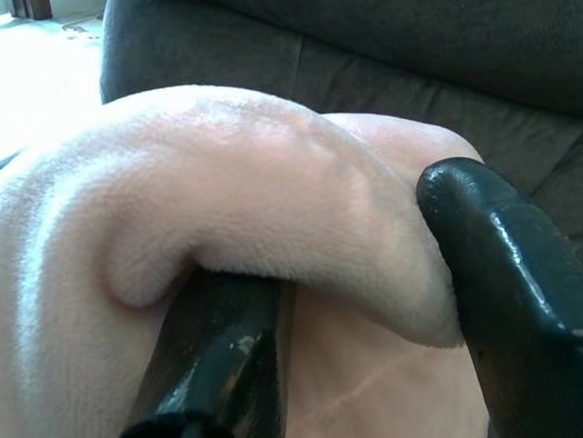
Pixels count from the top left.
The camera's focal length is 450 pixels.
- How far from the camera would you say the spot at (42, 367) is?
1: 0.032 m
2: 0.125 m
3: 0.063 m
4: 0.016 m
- 3
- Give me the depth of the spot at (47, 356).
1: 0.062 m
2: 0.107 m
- 1
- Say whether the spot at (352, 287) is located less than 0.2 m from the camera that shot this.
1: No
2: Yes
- 2
